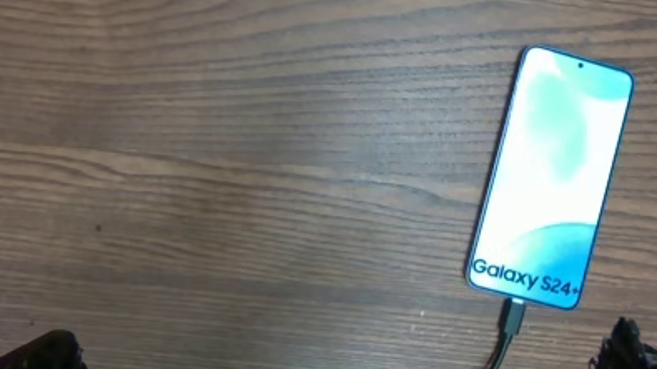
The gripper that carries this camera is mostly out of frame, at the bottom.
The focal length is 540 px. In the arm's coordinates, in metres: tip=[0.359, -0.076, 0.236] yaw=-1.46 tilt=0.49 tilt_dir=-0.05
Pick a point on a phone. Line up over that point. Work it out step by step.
Phone: at (571, 95)
Spot straight below the gripper: (313, 238)
Gap right in the image ≈ 0.161 m
Gap up in the image ≈ 0.091 m
Image right, in the arm's axes = (cos(yaw), sin(yaw)) = (cos(-1.46), sin(-1.46)) = (0.111, -0.994)
Image up, in the arm's axes = (-sin(yaw), cos(yaw)) = (0.994, 0.111)
Move = gap right × image right + gap up × image up = 0.161 × (0.111, -0.994) + 0.091 × (0.994, 0.111) = (0.108, -0.150) m
Target = tip + move = (0.359, -0.076) + (0.108, -0.150) = (0.467, -0.226) m
Length of the move = √(0.108² + (-0.150)²) = 0.185 m
Lined up already (within 0.02 m)? 0.185 ≥ 0.02, so no
